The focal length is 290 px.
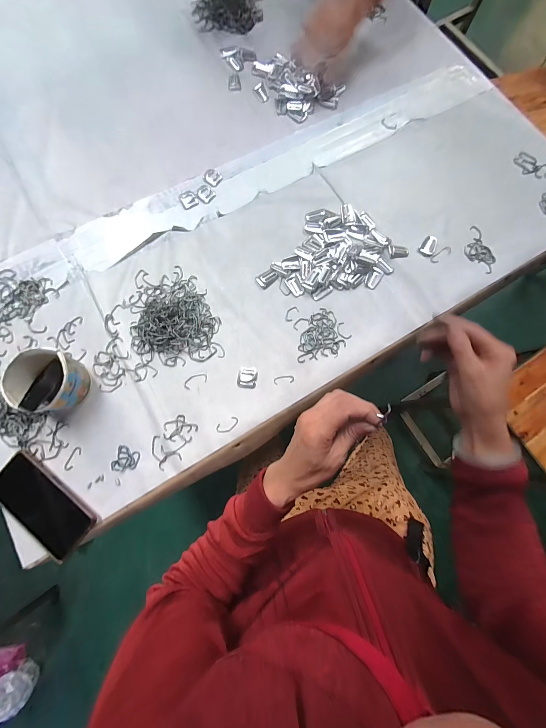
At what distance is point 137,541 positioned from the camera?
1.080 m

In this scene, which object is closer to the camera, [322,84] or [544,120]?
[322,84]

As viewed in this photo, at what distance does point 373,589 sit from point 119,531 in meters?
1.124

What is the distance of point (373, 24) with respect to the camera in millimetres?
664

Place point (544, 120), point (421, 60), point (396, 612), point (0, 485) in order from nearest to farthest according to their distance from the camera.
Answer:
point (396, 612)
point (0, 485)
point (421, 60)
point (544, 120)

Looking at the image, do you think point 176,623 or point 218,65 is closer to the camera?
point 176,623

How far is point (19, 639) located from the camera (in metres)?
0.998

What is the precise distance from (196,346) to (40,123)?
0.597 m

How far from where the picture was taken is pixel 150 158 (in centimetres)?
59.2

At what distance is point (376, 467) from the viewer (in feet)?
2.049

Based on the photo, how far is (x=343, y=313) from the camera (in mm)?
517

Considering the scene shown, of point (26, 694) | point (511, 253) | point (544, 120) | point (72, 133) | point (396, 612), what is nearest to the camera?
point (396, 612)

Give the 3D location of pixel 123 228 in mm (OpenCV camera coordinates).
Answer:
(-285, -259, 546)

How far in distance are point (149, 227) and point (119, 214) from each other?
0.070 metres

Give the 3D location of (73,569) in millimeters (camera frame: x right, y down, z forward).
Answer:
(-758, 778, 1084)

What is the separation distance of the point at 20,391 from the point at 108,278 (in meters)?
0.235

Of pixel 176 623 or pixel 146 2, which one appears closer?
pixel 176 623

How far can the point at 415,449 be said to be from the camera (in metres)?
1.121

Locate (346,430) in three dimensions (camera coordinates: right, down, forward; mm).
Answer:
(74, 67, 287)

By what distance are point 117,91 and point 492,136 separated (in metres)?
0.809

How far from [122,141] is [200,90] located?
0.210 metres

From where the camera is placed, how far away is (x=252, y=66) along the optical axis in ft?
2.069

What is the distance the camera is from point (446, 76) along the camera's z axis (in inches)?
25.18
